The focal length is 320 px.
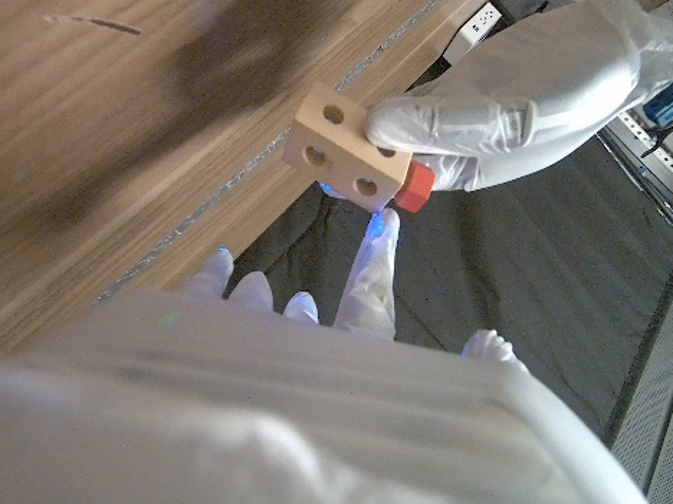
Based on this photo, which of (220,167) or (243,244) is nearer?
(220,167)

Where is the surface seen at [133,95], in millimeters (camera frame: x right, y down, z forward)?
(-98, -70, 153)

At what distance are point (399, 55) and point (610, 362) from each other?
764mm

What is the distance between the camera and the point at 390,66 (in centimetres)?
48.8

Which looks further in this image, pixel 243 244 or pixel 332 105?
pixel 243 244

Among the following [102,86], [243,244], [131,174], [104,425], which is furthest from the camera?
[243,244]

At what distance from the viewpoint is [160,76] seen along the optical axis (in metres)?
0.158

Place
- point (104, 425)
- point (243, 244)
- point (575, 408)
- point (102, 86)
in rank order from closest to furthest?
point (104, 425)
point (102, 86)
point (243, 244)
point (575, 408)

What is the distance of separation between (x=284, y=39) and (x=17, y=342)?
0.874ft

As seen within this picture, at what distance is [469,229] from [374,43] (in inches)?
17.70

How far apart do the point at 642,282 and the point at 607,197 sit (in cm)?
20.7

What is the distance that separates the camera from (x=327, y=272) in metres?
0.596

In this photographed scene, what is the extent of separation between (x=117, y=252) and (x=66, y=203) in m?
0.077

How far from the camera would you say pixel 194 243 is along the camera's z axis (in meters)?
0.349

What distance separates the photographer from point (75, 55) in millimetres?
120

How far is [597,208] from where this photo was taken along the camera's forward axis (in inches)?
32.11

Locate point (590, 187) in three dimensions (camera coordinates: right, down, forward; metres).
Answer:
(0.630, -0.148, 0.823)

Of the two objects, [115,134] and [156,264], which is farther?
[156,264]

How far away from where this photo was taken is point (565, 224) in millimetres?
779

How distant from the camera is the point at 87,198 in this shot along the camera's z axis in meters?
0.174

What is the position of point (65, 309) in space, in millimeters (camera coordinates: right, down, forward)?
(-203, 40, 231)

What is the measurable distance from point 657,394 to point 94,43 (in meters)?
1.795

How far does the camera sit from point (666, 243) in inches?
33.41
